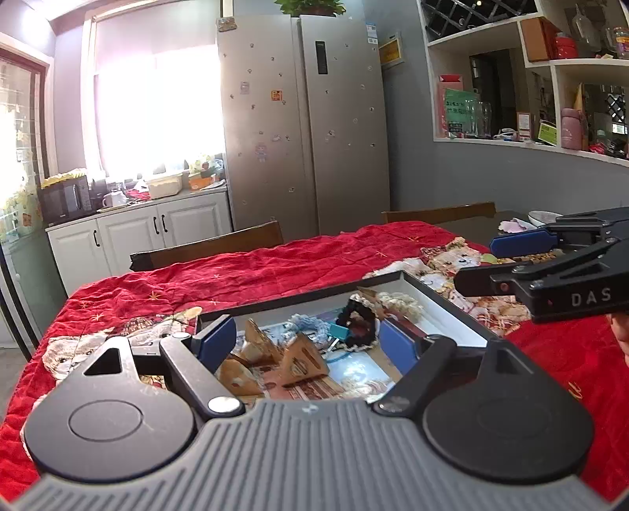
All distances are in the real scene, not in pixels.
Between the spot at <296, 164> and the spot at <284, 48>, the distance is 2.1 ft.
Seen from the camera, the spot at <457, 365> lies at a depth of 0.3 ft.
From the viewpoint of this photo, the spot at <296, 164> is 4.8 ft away.
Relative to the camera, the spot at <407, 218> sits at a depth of 2.9 ft.
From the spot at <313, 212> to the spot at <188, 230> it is 2.6 ft.
